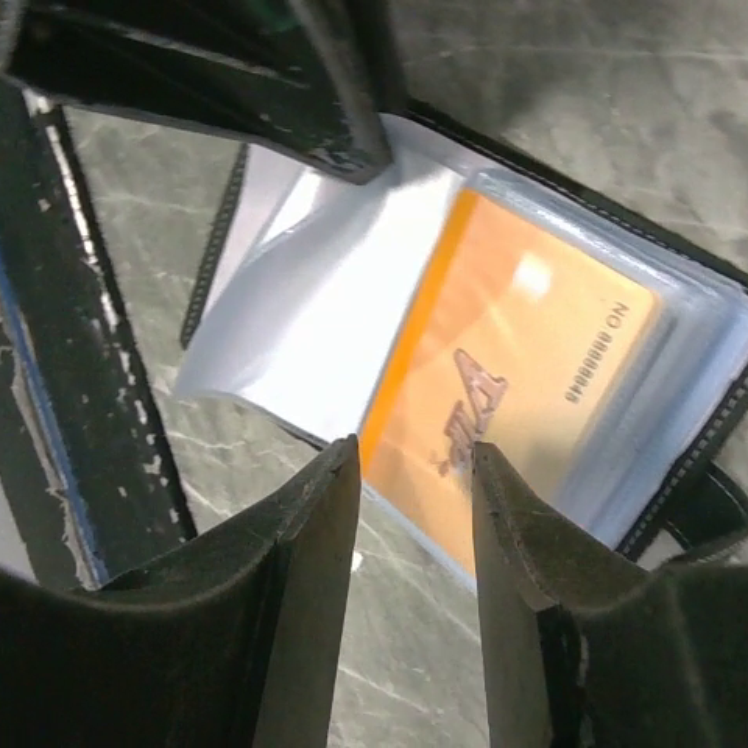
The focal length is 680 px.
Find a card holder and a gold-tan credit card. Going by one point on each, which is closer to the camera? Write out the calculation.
Card holder: at (321, 253), depth ~ 18.7 cm
Gold-tan credit card: at (529, 320), depth ~ 15.3 cm
Depths: 15.3 < 18.7
Closer: gold-tan credit card
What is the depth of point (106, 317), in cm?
25.9
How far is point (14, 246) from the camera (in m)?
0.275
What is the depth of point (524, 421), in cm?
15.8
